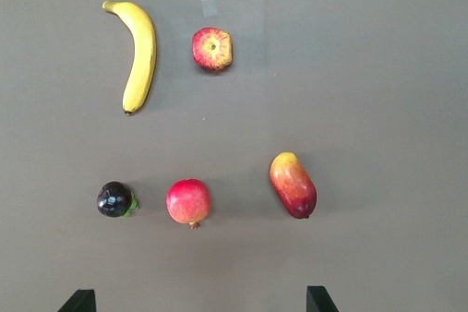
How wide is the apple located at column 211, row 42 where the fingers would close on it? Answer: 63 mm.
What's the range from the camera to the apple located at column 211, row 42? Answer: 563 mm.
How far is it from the banana located at column 127, row 11 over to the apple located at column 211, row 42? Answer: 154 mm.
